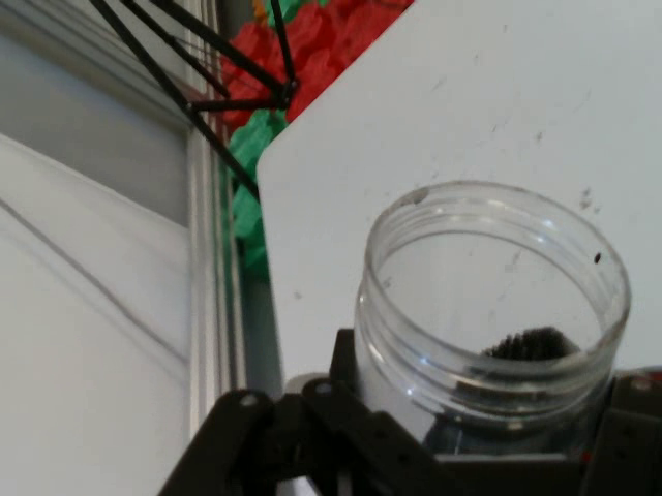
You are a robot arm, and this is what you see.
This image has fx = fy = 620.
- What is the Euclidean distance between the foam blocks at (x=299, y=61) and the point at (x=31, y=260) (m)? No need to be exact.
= 0.55
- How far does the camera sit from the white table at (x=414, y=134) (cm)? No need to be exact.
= 70
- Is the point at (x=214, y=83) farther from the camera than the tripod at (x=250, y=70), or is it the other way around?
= point at (x=214, y=83)
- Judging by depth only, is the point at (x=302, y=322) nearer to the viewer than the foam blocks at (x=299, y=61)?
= Yes
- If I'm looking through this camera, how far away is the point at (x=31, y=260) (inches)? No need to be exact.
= 31
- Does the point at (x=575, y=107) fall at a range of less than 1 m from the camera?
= Yes
